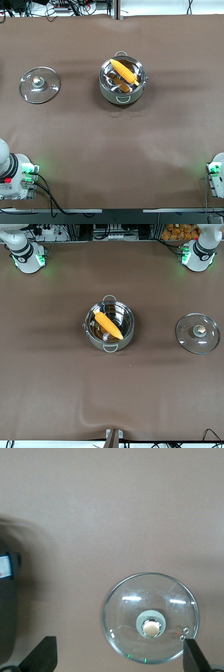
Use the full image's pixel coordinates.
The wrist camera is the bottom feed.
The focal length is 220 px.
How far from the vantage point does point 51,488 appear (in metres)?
0.54

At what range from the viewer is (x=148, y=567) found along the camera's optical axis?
1.719 feet

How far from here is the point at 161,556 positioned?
0.52 meters

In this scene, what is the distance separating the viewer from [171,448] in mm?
494

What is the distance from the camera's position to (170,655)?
532mm

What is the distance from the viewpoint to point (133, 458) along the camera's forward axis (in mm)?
509

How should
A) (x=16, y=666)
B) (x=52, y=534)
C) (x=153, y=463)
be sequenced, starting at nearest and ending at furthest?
(x=16, y=666) < (x=153, y=463) < (x=52, y=534)

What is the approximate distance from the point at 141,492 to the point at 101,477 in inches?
3.90

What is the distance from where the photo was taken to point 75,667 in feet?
1.88

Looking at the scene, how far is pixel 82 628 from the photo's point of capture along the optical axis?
1.844 ft

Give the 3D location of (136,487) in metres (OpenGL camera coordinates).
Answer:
(0.059, 0.171, -0.512)

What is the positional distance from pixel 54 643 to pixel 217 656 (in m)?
0.51

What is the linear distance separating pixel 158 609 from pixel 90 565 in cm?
20.1

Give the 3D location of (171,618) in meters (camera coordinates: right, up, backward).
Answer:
(0.150, -0.148, -0.525)

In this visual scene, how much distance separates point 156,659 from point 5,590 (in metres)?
0.40

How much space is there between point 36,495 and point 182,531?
0.36 m

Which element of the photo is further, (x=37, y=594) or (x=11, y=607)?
(x=37, y=594)

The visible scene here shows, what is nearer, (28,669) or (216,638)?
(28,669)

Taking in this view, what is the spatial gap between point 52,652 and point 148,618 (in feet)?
1.24

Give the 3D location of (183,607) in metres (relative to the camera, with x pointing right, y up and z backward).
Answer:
(0.179, -0.119, -0.518)

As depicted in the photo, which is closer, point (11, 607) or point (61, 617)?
point (11, 607)

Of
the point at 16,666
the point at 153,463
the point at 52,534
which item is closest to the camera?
the point at 16,666

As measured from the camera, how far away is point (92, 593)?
551 millimetres
